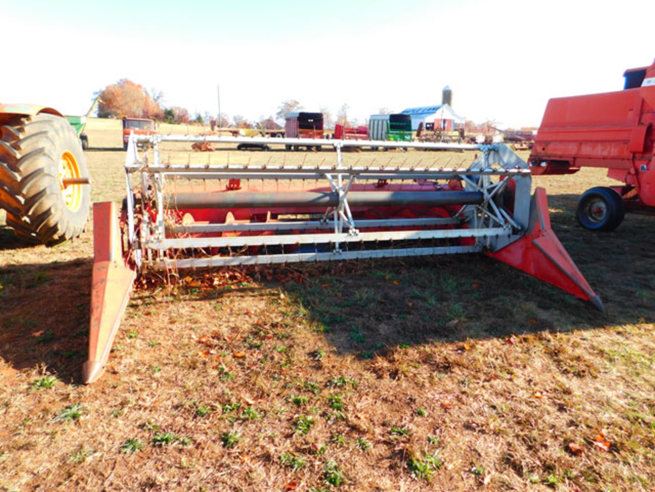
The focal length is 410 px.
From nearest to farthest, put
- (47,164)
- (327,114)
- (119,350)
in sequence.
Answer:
1. (119,350)
2. (47,164)
3. (327,114)

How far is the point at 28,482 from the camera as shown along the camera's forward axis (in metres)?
1.87

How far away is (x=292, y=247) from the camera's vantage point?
4.60 meters

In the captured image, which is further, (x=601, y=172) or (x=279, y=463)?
(x=601, y=172)

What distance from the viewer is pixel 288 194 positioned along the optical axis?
13.9 feet

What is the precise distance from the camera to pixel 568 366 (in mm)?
2885

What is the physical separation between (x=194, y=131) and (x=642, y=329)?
46047 millimetres

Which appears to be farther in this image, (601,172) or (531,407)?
(601,172)

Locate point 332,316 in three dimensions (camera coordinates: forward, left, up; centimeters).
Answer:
(356, -4, -60)

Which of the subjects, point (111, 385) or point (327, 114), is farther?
point (327, 114)

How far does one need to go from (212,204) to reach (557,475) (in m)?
3.36

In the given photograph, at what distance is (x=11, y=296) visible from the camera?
3.68 m

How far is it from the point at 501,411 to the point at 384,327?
3.79 ft

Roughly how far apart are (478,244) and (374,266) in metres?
1.20

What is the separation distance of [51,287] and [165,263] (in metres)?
1.20

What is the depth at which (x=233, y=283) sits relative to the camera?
4152 millimetres

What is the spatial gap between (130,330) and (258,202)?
65.1 inches

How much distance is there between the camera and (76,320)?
3.28 metres

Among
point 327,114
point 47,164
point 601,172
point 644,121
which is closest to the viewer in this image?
point 47,164

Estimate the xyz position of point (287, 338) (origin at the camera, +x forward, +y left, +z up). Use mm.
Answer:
(3195, 312, -713)

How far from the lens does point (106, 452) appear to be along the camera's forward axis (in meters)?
2.06

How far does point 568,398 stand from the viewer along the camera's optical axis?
2.55 metres

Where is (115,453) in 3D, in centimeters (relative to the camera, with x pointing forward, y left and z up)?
(206, 105, -103)
